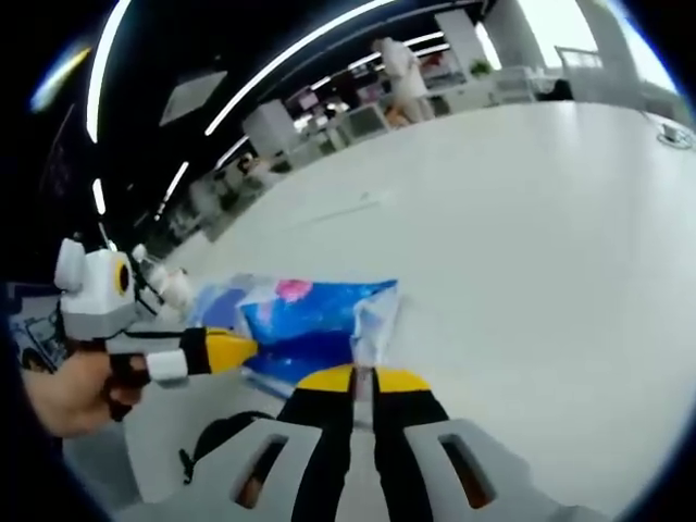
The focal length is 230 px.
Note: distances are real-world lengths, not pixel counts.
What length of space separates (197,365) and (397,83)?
2.525 meters

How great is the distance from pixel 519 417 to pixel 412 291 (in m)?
0.118

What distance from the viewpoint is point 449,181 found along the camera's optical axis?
0.275m

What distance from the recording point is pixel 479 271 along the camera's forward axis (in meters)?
0.154

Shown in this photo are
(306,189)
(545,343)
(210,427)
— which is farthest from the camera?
(306,189)

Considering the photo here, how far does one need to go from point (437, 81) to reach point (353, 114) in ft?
10.837

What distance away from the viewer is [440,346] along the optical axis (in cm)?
12.8

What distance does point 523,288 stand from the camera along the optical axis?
0.124 m

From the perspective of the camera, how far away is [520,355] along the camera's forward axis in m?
0.097

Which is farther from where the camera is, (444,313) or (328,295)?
(328,295)

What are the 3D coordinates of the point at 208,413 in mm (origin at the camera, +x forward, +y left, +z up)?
(157, 151, -149)

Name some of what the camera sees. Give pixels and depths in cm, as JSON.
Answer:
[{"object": "standing person", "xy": [405, 72], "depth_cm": 160.0}]

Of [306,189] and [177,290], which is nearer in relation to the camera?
[177,290]

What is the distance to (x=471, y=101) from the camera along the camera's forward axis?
6.573ft

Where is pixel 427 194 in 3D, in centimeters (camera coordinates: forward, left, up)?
(27.1, -8.7, 9.0)

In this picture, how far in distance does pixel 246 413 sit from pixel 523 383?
0.644ft

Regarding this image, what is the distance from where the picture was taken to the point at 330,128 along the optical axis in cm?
318.6

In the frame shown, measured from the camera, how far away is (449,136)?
430mm
